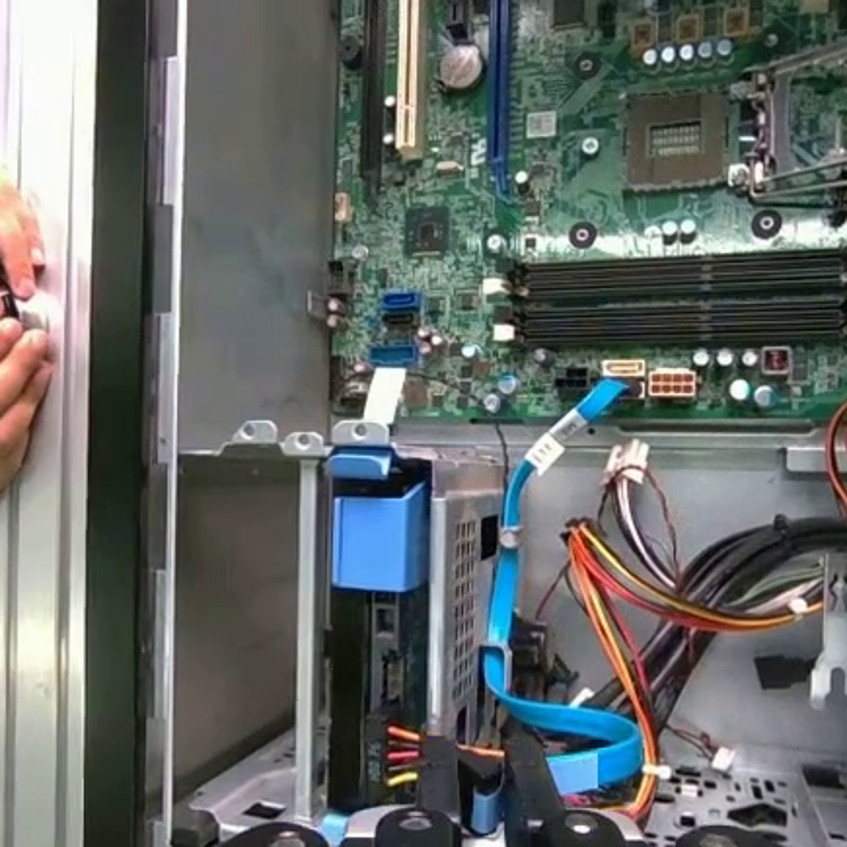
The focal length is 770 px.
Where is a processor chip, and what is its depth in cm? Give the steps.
Position in the image: (674, 135)
Opposite edges: (627, 142), (725, 142)
Size in pixels = 725 − 627 = 98 px
Actual size ≈ 4.0 cm
Distance from the camera = focal length × actual size / size in pixels = 770 × 4.0 / 98 = 31.4 cm
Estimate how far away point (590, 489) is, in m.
0.346
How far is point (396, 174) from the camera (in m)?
0.361
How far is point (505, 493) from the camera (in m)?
0.299
